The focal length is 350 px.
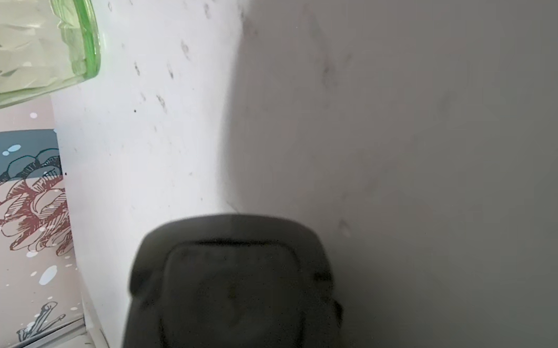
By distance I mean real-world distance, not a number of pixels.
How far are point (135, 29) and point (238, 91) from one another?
0.074 m

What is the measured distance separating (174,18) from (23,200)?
51.6 centimetres

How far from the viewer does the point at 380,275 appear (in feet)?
0.278

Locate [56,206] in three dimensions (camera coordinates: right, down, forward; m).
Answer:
(-0.365, 0.049, 0.533)

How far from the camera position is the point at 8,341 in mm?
732

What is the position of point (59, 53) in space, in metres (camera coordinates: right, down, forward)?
(-0.115, -0.059, 0.172)

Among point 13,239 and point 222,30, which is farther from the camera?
point 13,239

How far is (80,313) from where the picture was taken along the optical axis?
0.829m

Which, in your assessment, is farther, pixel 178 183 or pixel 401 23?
pixel 178 183

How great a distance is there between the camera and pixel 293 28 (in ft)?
0.275

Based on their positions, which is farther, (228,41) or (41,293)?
(41,293)

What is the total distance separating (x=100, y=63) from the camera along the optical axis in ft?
0.637

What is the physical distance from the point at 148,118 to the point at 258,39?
0.091 m

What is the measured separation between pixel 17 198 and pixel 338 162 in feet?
1.862

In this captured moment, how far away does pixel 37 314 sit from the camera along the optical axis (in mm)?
727

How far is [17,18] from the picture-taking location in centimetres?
15.3

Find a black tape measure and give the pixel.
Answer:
(231, 322)

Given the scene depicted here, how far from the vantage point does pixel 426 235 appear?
74 mm
